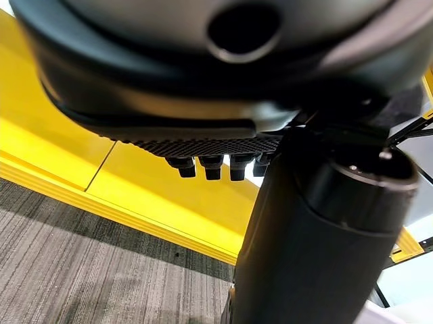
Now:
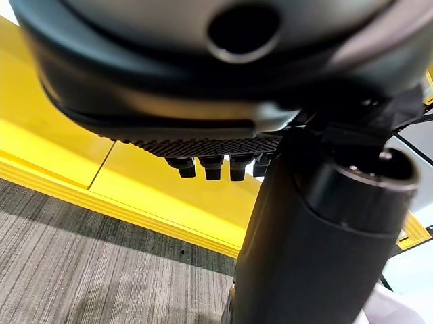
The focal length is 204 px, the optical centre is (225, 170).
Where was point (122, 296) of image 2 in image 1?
[115, 297]
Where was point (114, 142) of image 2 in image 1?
[114, 143]
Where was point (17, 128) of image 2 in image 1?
[17, 128]
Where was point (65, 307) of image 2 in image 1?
[57, 306]
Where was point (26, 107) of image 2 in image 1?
[28, 107]
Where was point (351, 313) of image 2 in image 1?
on the gripper
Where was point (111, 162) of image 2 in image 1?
[110, 164]
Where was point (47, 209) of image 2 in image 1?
[45, 207]
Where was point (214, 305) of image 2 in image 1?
[206, 309]
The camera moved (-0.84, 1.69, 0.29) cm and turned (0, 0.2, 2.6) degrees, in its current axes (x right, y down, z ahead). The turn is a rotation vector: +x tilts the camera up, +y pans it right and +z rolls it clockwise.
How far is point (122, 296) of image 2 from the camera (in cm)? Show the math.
In image 1: (115, 297)
Lens distortion: small
Without the rotation = (115, 297) rotated by (0, -0.2, -2.6) degrees = (120, 302)
Parallax in y = 302 − 296 = 6 px, too small to triangulate
Estimated depth ≈ 49.9 cm
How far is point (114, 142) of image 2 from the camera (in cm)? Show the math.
In image 1: (114, 143)
Lens distortion: small
Without the rotation = (114, 143) rotated by (0, -0.2, -2.6) degrees = (112, 148)
Parallax in y = 148 − 142 = 6 px, too small to triangulate
Estimated depth ≈ 53.6 cm
